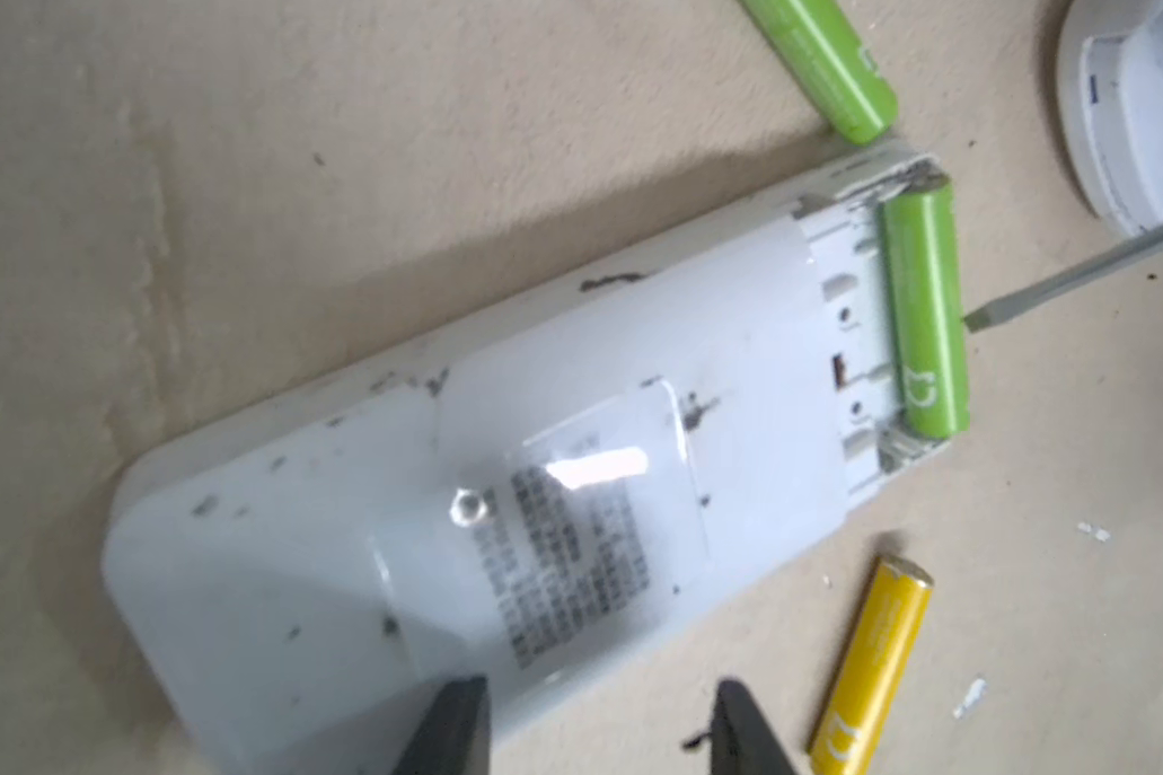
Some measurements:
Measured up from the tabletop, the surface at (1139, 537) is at 0.00 m.
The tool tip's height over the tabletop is 0.03 m.
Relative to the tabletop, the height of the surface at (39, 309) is 0.00 m.
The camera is 0.10 m above the tabletop.
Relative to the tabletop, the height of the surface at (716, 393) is 0.02 m.
